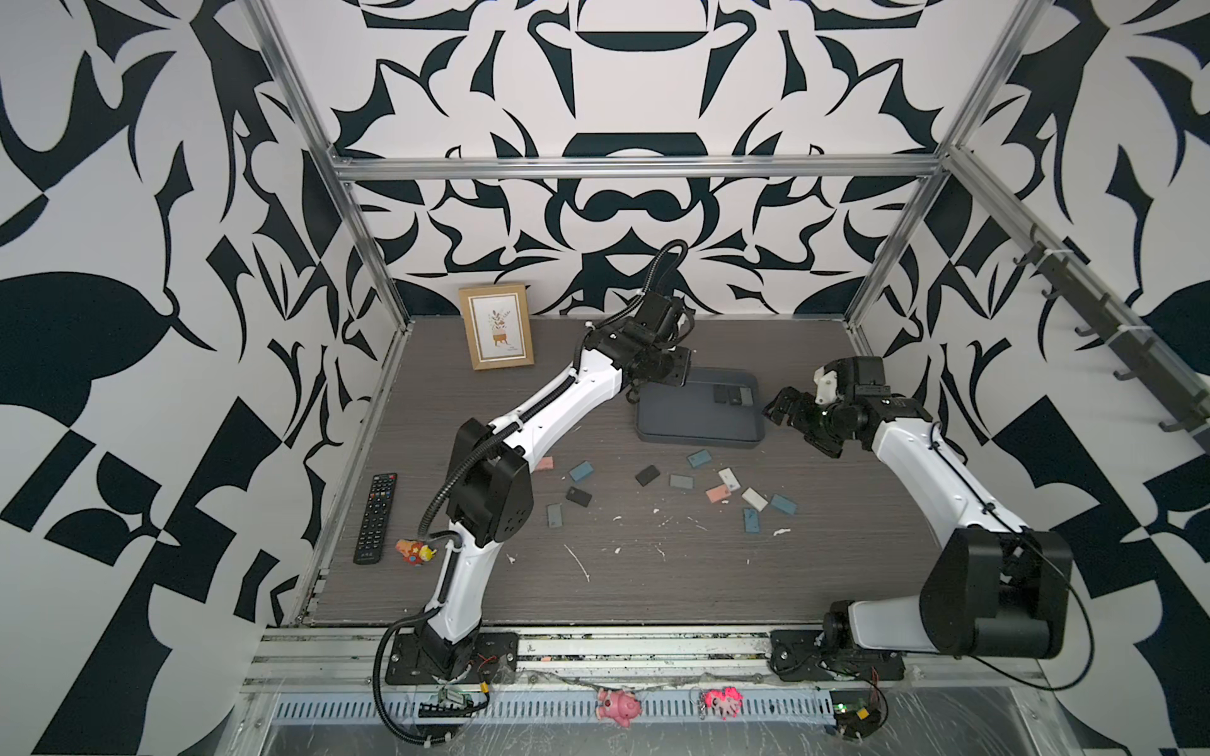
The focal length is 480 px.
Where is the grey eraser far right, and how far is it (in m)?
(777, 501), 0.918 m
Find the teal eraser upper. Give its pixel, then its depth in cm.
(697, 458), 97.6 cm
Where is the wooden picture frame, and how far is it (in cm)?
(498, 327), 108.0 cm
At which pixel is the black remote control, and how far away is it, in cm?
(383, 487), 92.1 cm
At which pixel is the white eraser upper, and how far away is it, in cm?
(728, 478), 94.9 cm
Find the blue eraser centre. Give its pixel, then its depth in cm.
(752, 520), 89.4 cm
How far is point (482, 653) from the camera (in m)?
0.752
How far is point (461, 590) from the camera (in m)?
0.593
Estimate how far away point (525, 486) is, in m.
0.520
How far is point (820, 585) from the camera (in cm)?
83.5
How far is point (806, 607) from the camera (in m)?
0.810
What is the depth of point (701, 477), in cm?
95.0
